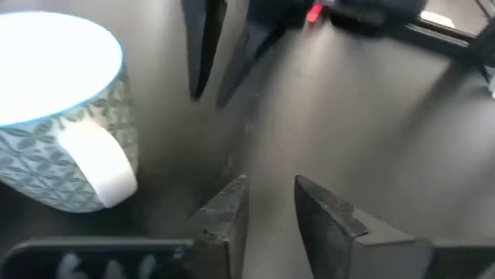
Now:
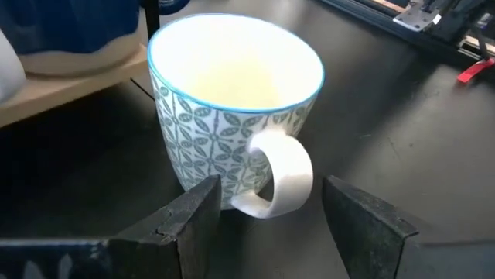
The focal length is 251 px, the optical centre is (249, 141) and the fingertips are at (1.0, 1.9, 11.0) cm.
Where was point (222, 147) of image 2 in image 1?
[34, 159]
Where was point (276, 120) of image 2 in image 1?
[73, 119]
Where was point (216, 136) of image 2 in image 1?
[17, 152]
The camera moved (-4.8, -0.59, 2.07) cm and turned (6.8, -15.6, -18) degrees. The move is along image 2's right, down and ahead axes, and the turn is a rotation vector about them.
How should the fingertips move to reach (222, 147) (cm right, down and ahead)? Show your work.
Match in image 1: (34, 159)
Lens distortion: small
Corrected for the turn = (34, 159) rotated by (-6.8, 15.6, 18) degrees = (131, 136)
Disparity in x = 131 - 222 = -91 px
Pixels from centre = 131 - 249 = -118 px
Depth = (focal length * move right - pixels from centre * move ahead) / disparity = (251 * (-4.8) - (-118) * 2.07) / (-91) = (-1204.8 - (-244.26)) / (-91) = -960.54 / (-91) = 10.6 cm
Right of the camera = (x - centre x) * depth / focal length = (222 - 249) * 10.6 / 251 = -1.1 cm
Down from the camera = (y - centre y) * depth / focal length = (147 - 141) * 10.6 / 251 = 0.3 cm
Offset = (right, down, depth) - fingertips = (-1.1, 0.3, 10.6) - (1.0, 1.9, 11.0) = (-2.1, -1.6, -0.4) cm
Between the fingers? maybe
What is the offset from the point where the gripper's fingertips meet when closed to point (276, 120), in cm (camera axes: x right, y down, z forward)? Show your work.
Match in image 1: (73, 119)
Lens distortion: small
Corrected for the turn = (73, 119) rotated by (-6.8, 15.6, 18) degrees = (169, 113)
Disparity in x = 169 - 276 = -107 px
Pixels from centre = 169 - 249 = -80 px
Depth = (focal length * move right - pixels from centre * move ahead) / disparity = (251 * (-4.8) - (-80) * 2.07) / (-107) = (-1204.8 - (-165.6)) / (-107) = -1039.2 / (-107) = 9.7 cm
Right of the camera = (x - centre x) * depth / focal length = (276 - 249) * 9.7 / 251 = 1.0 cm
Down from the camera = (y - centre y) * depth / focal length = (120 - 141) * 9.7 / 251 = -0.8 cm
Offset = (right, down, depth) - fingertips = (1.0, -0.8, 9.7) - (1.0, 1.9, 11.0) = (0.0, -2.7, -1.3) cm
Between the fingers? no
